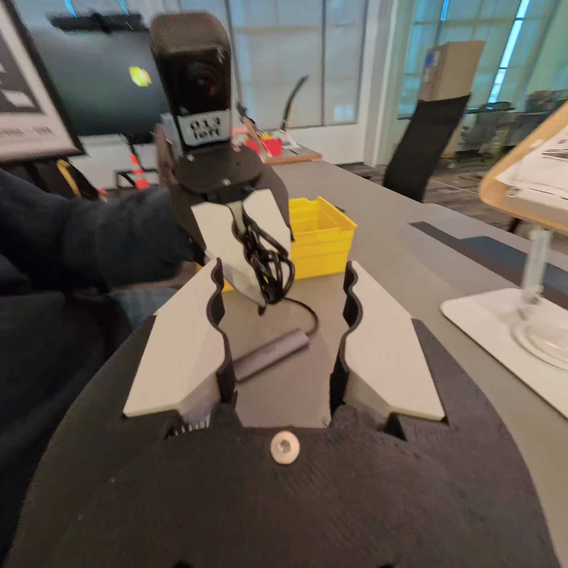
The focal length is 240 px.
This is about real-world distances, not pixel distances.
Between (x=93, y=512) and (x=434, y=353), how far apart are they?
9.0 cm

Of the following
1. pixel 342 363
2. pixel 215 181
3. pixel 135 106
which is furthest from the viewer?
pixel 135 106

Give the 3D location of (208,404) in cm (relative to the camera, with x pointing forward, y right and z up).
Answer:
(6.8, -2.2, -3.5)

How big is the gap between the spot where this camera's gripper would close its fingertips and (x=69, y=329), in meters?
0.282

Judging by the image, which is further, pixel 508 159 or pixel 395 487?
pixel 508 159

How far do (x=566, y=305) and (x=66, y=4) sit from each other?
19.124ft

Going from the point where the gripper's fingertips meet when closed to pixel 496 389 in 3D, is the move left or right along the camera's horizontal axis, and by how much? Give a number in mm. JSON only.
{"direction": "right", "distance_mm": 239}

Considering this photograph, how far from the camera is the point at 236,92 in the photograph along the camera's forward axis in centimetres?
409.0

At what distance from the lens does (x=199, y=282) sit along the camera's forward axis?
0.356ft

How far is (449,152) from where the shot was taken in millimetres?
4179

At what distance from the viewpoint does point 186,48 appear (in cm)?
13.1

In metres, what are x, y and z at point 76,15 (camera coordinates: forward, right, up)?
(2.369, -2.063, 2.666)

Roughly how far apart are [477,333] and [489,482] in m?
0.365

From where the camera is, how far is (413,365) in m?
0.072

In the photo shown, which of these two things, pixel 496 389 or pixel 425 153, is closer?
pixel 496 389

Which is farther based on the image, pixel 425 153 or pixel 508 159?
pixel 425 153

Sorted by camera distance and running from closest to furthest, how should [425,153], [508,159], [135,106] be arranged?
[508,159], [425,153], [135,106]

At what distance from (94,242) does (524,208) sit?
1.694 feet

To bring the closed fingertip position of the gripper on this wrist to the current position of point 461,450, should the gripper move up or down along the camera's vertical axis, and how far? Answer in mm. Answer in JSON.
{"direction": "down", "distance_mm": 52}

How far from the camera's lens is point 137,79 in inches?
110.35

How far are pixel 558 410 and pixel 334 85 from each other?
18.514 feet

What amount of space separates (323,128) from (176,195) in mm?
5441

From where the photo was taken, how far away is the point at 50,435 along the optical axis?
0.216 metres

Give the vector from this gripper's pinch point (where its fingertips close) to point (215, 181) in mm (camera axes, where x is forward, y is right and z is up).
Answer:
(39, -55, 68)

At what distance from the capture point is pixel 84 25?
247.3 cm

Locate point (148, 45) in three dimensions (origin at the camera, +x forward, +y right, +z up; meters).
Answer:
(2.657, -1.506, 2.660)

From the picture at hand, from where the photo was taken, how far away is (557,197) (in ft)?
0.804
